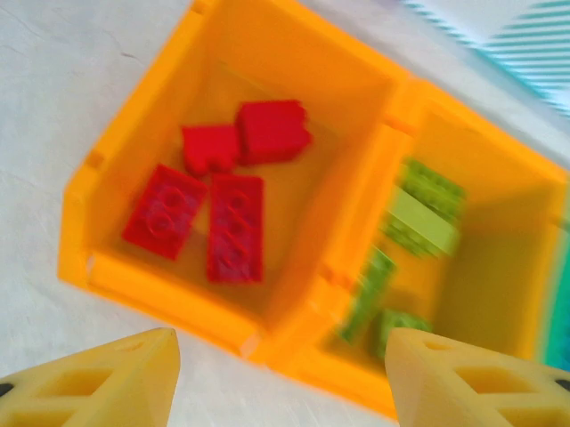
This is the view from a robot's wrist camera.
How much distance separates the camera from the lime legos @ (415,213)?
0.229 metres
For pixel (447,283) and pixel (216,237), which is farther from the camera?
pixel (447,283)
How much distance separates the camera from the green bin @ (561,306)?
0.193 metres
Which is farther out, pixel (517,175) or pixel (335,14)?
pixel (335,14)
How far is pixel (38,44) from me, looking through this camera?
0.219 metres
